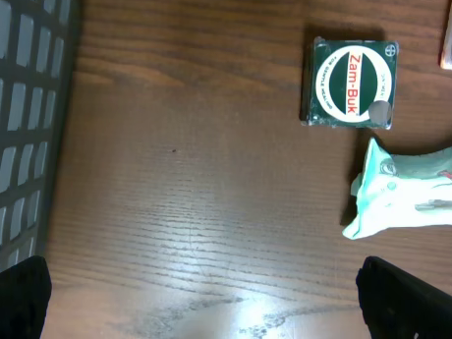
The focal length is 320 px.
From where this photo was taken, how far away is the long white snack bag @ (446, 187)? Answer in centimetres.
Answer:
22.4
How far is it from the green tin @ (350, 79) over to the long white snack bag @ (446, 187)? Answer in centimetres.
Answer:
10.2
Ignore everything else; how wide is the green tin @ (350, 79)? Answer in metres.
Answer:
0.064
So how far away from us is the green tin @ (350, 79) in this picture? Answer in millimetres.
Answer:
232
